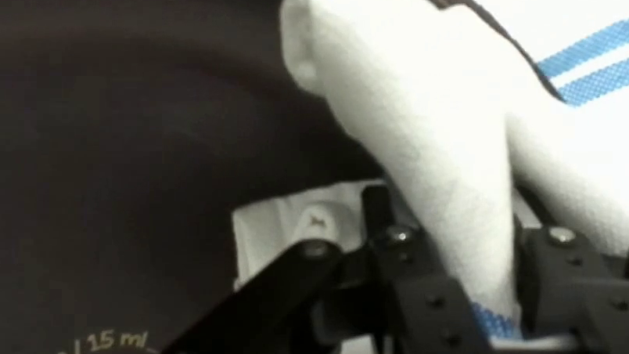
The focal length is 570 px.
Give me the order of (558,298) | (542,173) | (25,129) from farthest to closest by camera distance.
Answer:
(25,129), (542,173), (558,298)

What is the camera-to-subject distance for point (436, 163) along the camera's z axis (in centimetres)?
12.4

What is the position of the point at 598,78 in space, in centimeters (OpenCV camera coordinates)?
(9.8, -3.4, 19.2)

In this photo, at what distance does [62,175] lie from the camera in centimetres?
17.7

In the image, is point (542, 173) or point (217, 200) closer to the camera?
point (542, 173)

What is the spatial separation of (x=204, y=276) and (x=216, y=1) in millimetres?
85

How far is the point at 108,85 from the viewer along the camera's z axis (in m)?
0.176

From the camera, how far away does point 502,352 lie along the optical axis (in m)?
0.094

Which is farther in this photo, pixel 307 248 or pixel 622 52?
pixel 622 52

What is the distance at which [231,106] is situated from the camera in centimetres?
18.0

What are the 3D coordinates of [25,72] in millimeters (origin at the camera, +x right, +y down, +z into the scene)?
(-85, -31, 172)

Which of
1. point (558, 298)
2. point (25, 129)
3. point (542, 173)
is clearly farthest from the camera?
point (25, 129)

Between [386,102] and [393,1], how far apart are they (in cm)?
2.5

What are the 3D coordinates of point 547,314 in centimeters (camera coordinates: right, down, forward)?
(4.4, 2.6, 10.9)

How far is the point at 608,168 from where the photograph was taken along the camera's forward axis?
13.8cm

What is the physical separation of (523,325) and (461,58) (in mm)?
62

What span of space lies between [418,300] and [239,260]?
3.72 inches

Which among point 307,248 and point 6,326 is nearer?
point 307,248

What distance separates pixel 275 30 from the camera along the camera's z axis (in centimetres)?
16.4

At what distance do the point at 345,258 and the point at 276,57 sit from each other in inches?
2.96

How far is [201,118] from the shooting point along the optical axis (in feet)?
0.591

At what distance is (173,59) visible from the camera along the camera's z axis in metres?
0.173

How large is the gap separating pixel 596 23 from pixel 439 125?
105 mm
